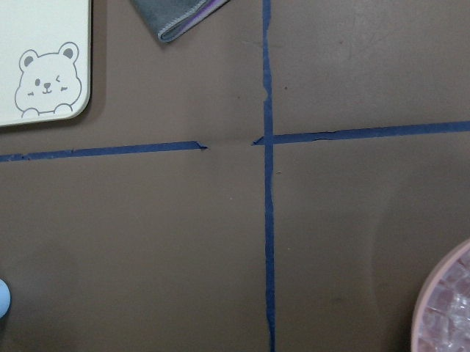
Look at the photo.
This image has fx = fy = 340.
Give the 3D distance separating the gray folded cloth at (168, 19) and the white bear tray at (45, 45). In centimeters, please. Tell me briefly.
Looks like 20 cm.
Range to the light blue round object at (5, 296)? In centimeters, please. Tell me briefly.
Estimated at 45 cm.
